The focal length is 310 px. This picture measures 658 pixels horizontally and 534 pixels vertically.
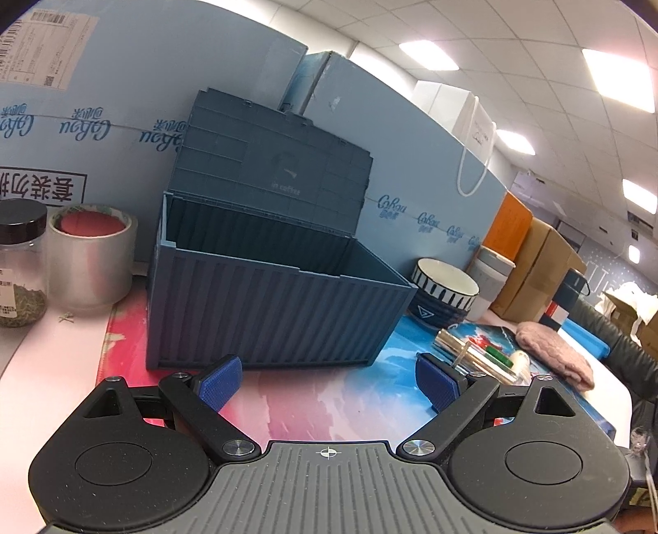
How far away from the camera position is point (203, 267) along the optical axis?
0.165 meters

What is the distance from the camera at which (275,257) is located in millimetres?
308

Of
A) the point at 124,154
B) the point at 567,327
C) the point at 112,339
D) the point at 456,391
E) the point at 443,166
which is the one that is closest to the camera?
the point at 456,391

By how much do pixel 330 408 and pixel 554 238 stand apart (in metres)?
0.754

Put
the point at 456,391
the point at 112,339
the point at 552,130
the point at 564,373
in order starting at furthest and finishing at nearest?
the point at 552,130 > the point at 564,373 > the point at 112,339 > the point at 456,391

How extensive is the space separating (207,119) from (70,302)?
0.635 feet

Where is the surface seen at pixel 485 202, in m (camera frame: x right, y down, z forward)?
(0.291, -0.153, 0.510)

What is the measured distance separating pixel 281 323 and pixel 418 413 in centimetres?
15.6

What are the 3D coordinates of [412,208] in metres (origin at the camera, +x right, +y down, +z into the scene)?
(0.118, -0.109, 0.419)

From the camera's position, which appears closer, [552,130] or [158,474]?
[158,474]

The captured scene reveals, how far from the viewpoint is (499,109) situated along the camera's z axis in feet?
10.827

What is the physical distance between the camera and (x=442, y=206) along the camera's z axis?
44.9cm

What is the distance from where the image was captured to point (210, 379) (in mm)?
107

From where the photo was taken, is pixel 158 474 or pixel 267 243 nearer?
pixel 158 474

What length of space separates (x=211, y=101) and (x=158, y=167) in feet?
0.278

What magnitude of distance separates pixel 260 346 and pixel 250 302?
0.042 meters

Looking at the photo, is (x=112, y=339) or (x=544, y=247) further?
(x=544, y=247)

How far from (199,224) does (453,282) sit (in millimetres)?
370

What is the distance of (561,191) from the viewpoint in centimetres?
447.3

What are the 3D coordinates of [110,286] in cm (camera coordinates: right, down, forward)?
(-18.1, 0.2, 20.7)

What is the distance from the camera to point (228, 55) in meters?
0.221

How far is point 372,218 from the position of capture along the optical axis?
39.0 centimetres

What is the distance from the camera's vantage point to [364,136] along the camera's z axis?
1.054 ft
